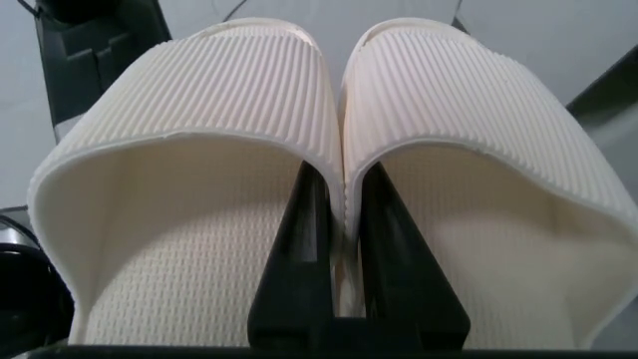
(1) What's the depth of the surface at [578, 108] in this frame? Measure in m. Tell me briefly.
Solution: The surface at [578, 108] lies at roughly 0.528 metres from the camera.
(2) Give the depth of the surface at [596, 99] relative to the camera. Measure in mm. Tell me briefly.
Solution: From the viewpoint of this photo, the surface at [596, 99] is 521 millimetres away.
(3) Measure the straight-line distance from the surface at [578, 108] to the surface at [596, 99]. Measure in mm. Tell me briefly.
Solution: The straight-line distance between the surface at [578, 108] and the surface at [596, 99] is 28 millimetres.
